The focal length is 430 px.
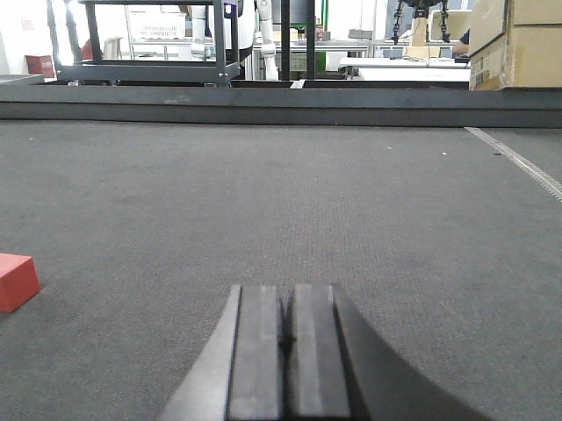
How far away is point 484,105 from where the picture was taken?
91.7 cm

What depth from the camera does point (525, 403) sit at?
10.65 inches

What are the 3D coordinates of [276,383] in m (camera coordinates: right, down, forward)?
(-0.001, 0.034, 0.078)

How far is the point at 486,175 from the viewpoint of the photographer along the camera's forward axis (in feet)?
2.15

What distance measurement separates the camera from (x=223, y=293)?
15.03 inches

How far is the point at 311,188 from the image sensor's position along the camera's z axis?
0.62 metres

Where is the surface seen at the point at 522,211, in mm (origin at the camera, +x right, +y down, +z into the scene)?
(296, 19, 535)

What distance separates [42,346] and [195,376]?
0.979ft

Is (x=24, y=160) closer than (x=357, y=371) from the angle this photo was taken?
No

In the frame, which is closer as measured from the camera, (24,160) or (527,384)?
(527,384)

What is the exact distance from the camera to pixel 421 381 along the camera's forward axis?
0.258 ft

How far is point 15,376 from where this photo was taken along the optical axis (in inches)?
11.55

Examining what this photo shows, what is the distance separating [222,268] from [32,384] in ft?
0.58

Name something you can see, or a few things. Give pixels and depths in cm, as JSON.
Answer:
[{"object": "magnetic block", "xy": [15, 281], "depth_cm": 36.1}]

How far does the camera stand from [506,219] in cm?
51.5

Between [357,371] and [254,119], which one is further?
[254,119]

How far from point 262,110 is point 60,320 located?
70.7 centimetres

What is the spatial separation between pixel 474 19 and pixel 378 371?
44.85 inches
